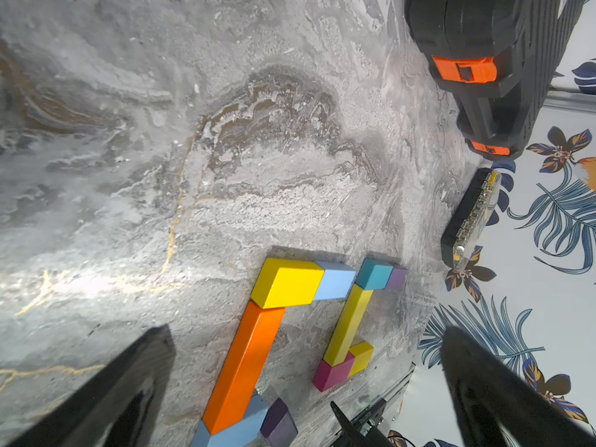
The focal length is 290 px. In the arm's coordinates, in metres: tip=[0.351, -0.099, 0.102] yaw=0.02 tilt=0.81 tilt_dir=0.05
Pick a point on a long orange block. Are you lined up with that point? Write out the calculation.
Long orange block: pixel (245, 365)
Spot straight below the gripper: (183, 230)
Offset right in the image ~ 0.019 m
Offset up in the image ~ -0.112 m
Image right, in the arm's axes = (cos(yaw), sin(yaw)) = (cos(0.02), sin(0.02)) = (1.000, 0.020)
Image up, in the arm's axes = (-sin(yaw), cos(yaw)) = (-0.020, 1.000)
Move = offset right * image right + offset up * image up = 0.019 * (1.000, 0.020) + (-0.112) * (-0.020, 1.000) = (0.021, -0.112) m
New position = tip + move = (0.351, -0.099) + (0.021, -0.112) = (0.372, -0.211) m
Distance to move = sqrt(0.021**2 + (-0.112)**2) = 0.114 m
Lined up (within 0.02 m)? 0.114 >= 0.02, so no
